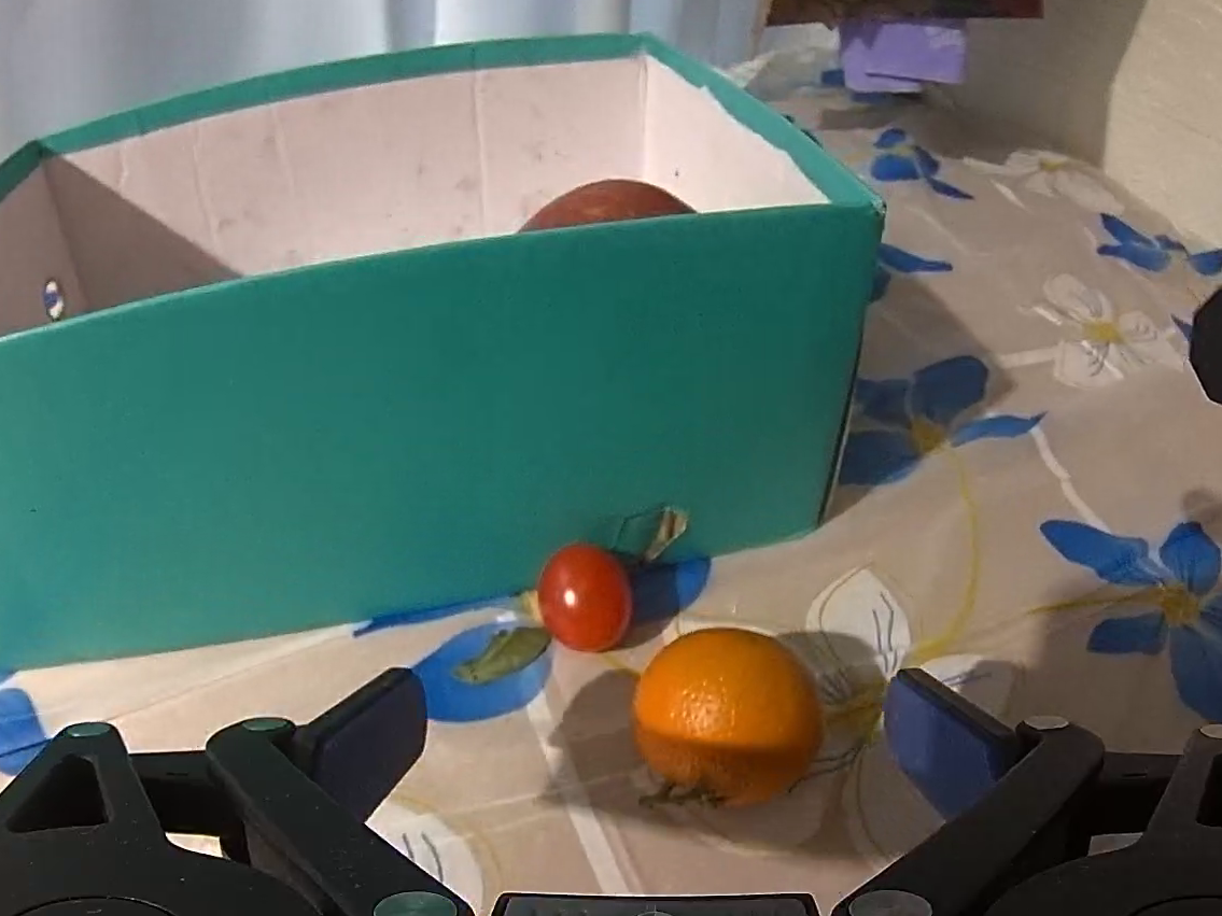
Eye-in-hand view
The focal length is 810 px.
Prompt: whats closer to the camera the cherry tomato or the teal box
[A] the cherry tomato
[B] the teal box
Response: B

Prompt: Quick check: the orange wider than 20 millimeters?
[A] No
[B] Yes
Response: B

Prompt: the cherry tomato, width
[A] 26 millimeters
[B] 6 millimeters
[C] 13 millimeters
[D] 52 millimeters
Response: A

Prompt: Find the depth of the orange.
[A] 158 millimeters
[B] 301 millimeters
[C] 574 millimeters
[D] 83 millimeters
Response: A

